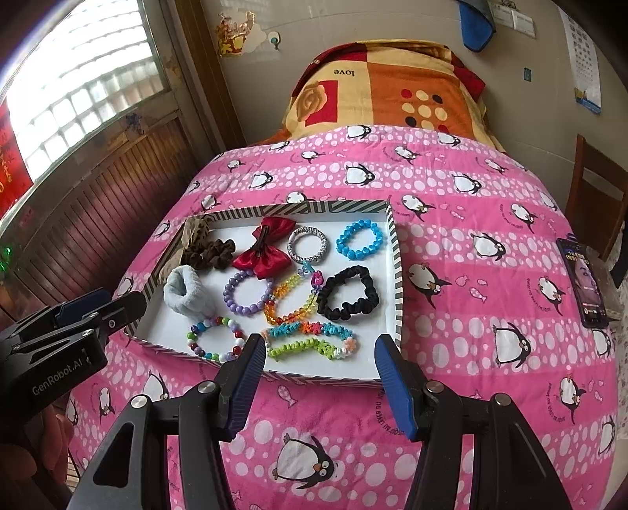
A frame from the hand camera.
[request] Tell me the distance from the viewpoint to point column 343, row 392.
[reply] Looks like 20.1 cm.
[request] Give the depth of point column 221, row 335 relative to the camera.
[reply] 25.9 cm, roughly.
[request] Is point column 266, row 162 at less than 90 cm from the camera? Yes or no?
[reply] Yes
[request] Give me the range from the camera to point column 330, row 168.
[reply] Roughly 41.8 cm from the viewpoint.
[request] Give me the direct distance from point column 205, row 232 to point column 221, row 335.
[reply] Somewhere around 19.2 cm.
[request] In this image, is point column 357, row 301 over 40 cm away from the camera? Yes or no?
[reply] No
